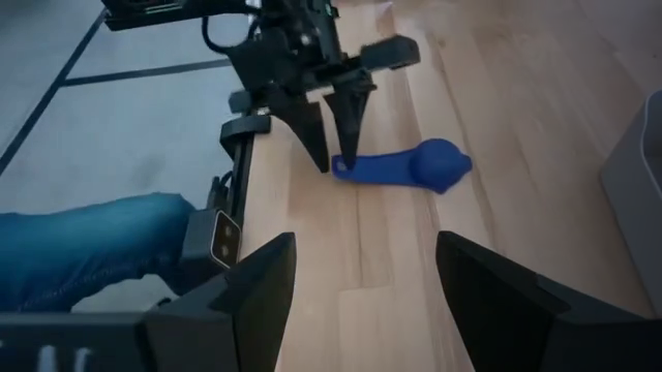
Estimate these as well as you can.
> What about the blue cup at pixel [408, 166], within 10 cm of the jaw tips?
nope
